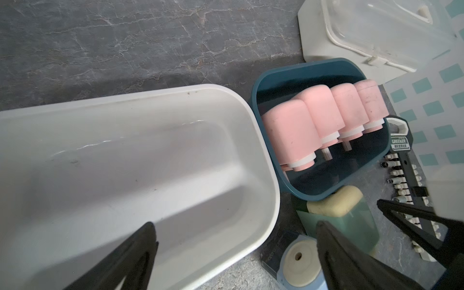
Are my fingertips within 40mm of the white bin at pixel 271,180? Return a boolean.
false
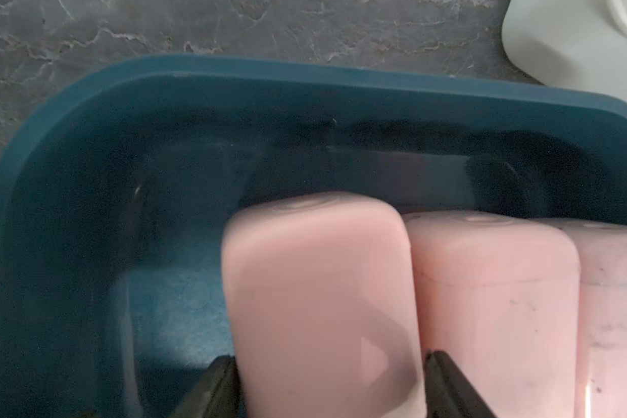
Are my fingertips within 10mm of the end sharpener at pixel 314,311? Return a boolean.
false
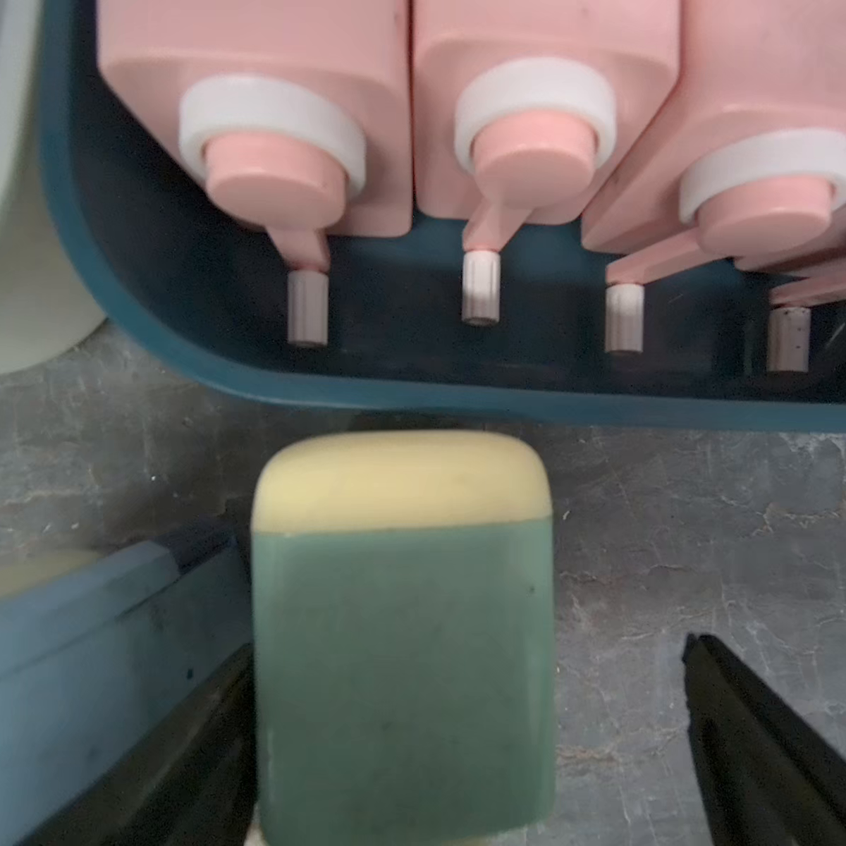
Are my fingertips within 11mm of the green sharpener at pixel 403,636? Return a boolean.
false
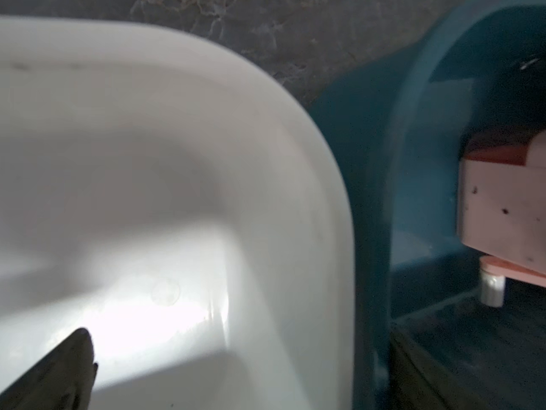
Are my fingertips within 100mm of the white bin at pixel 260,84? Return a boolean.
true
